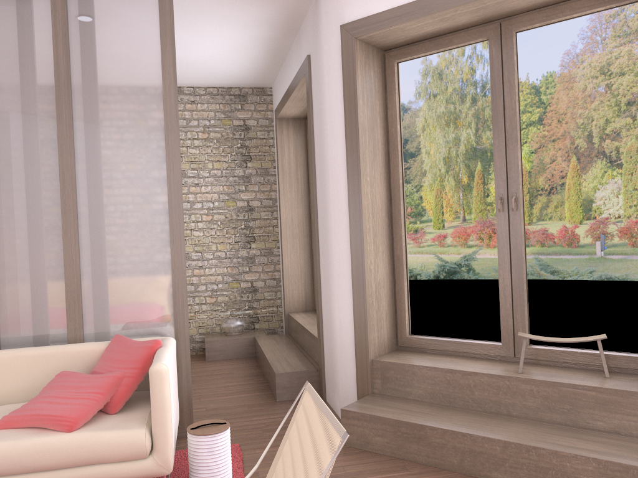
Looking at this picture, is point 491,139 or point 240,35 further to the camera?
point 240,35

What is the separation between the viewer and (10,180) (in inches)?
146

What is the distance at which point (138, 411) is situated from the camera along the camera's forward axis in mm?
3123

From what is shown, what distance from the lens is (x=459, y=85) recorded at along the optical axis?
151 inches

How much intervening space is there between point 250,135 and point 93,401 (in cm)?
442

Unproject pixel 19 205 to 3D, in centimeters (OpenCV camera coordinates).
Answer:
(-202, -22, 372)

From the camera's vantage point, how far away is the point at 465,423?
324cm

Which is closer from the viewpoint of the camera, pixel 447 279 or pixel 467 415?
pixel 467 415

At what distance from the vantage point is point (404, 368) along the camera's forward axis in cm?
377

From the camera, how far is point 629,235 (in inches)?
128

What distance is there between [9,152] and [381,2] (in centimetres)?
272

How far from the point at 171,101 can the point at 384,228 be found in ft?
5.84

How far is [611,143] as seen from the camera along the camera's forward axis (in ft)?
10.8

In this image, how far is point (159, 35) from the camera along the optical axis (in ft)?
12.7

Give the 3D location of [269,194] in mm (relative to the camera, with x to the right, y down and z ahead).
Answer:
(-616, -554, 6868)

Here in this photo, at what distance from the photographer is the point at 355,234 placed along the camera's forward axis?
3.94m

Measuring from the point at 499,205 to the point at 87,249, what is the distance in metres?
2.78

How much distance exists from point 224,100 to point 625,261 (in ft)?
16.2

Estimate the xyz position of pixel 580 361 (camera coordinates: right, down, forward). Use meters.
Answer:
(1.62, 0.76, 3.41)

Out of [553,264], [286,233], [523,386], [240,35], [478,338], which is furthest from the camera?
[286,233]

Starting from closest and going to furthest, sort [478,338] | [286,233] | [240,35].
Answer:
[478,338], [240,35], [286,233]

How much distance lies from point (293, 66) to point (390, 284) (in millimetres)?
2457
